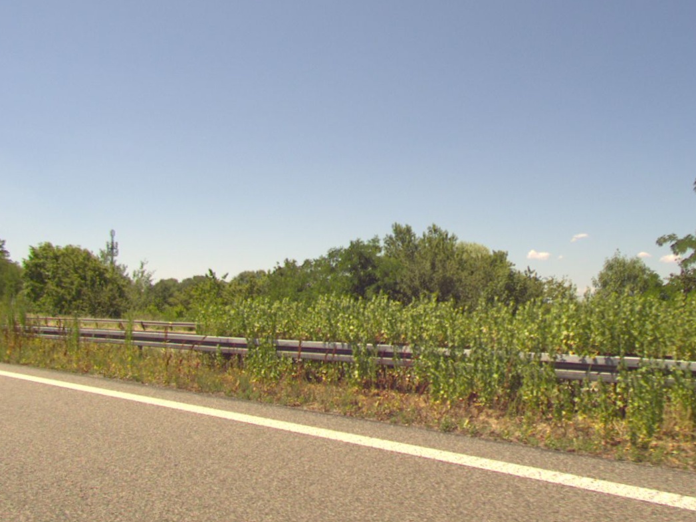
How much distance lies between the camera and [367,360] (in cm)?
977

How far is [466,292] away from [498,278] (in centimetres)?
202

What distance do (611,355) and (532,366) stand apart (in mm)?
989

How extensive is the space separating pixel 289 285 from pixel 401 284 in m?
9.36

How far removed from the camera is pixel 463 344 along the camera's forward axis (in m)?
9.14

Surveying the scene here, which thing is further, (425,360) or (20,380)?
(20,380)

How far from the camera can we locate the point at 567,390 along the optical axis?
6.80 metres

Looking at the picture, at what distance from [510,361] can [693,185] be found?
81.6 ft

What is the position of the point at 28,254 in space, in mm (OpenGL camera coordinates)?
(-37942, 664, -81993)

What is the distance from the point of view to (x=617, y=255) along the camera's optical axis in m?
33.2

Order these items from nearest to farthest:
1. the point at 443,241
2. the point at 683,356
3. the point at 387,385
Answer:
1. the point at 683,356
2. the point at 387,385
3. the point at 443,241

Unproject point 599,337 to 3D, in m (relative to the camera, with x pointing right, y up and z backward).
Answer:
(3.02, -0.89, -7.74)

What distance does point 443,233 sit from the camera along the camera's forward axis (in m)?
46.1

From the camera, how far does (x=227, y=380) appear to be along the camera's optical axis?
12.1 metres

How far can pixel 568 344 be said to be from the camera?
791cm

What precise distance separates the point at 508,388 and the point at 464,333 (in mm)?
1327

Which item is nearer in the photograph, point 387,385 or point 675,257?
point 387,385

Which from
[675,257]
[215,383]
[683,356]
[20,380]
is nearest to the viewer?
[683,356]

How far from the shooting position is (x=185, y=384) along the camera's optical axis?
11.5m

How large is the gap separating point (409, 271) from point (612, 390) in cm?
3642

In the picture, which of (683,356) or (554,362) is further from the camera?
(554,362)

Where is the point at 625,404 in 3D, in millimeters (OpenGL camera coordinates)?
(3333, -1670, -7702)

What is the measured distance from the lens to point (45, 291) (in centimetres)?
7581
